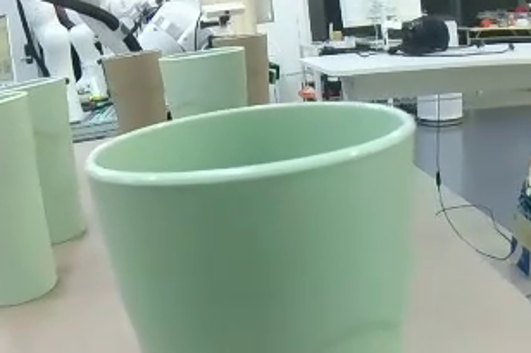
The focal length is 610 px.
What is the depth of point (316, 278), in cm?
13.6
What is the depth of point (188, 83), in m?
0.575
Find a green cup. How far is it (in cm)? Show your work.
Pixel: (204, 81)
Endpoints: (164, 88), (246, 75)
Apparent span = √((246 − 164)² + (88 − 75)²) = 83 px
Actual span ≈ 8.2 cm
Distance = focal length × actual span ÷ apparent span = 610 × 8.2 ÷ 83 = 60.3 cm
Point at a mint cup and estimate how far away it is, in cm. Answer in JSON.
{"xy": [252, 222], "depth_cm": 12.8}
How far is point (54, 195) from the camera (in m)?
0.589
